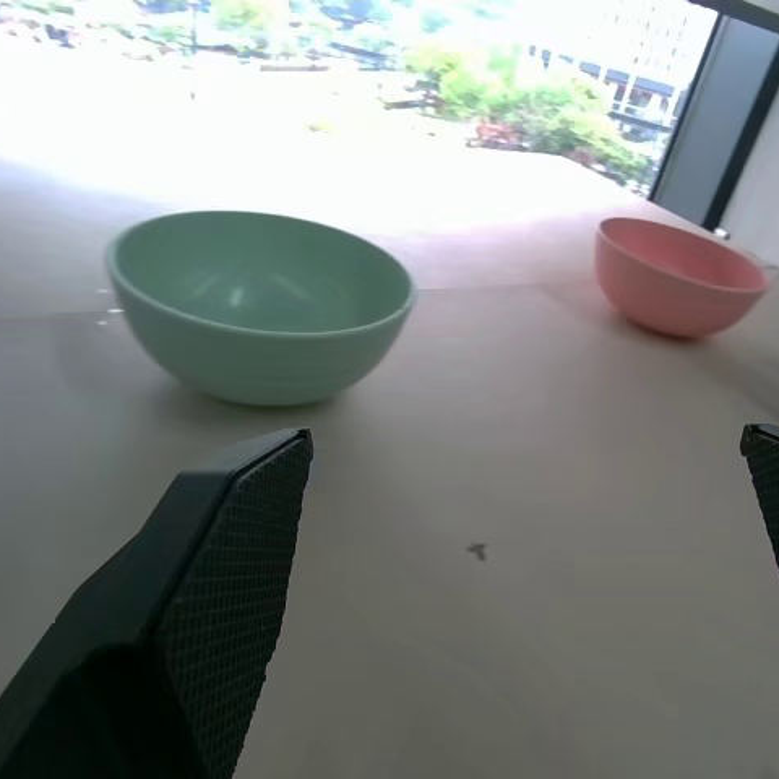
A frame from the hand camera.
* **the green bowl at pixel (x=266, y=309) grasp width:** 11 cm
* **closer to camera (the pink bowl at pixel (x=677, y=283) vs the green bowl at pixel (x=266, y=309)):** the green bowl
